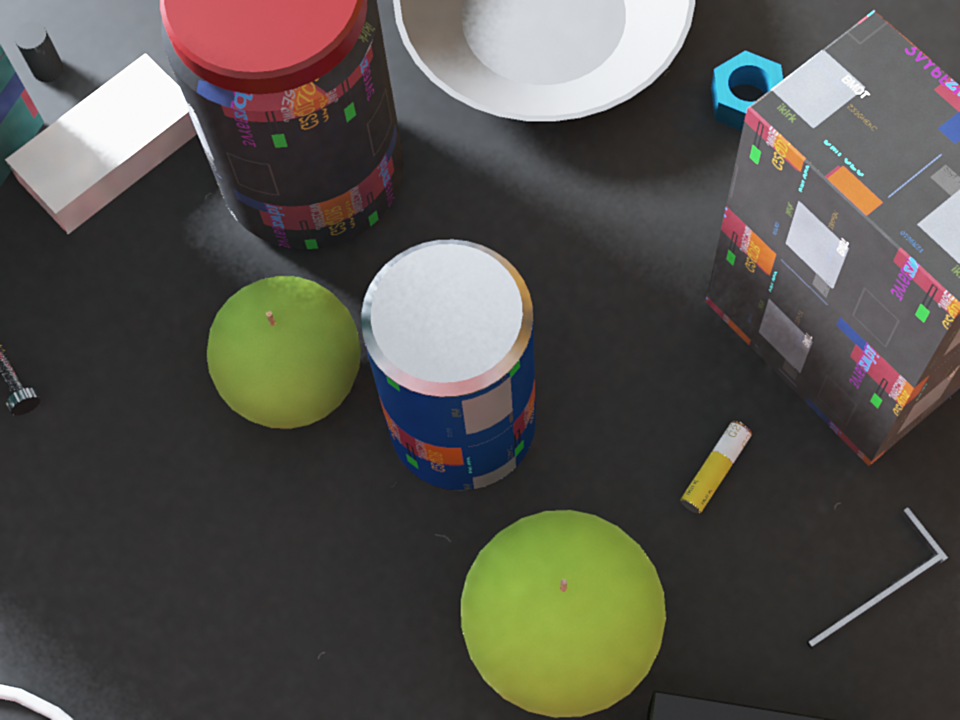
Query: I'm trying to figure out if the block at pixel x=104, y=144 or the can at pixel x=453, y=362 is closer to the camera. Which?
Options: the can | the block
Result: the can
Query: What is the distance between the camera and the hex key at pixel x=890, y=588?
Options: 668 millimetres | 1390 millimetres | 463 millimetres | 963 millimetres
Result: 668 millimetres
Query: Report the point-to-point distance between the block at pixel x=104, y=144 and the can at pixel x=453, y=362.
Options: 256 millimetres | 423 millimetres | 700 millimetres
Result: 256 millimetres
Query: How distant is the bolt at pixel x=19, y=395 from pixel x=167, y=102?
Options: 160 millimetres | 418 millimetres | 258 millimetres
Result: 160 millimetres
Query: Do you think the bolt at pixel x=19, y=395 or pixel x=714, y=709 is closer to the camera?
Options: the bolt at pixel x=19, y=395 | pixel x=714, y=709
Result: pixel x=714, y=709
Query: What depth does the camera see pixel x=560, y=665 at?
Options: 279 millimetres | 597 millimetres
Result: 597 millimetres
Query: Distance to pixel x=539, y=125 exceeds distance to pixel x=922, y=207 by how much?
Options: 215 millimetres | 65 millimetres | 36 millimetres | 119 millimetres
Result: 215 millimetres
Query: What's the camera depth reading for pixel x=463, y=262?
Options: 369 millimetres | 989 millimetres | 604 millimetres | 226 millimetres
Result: 604 millimetres
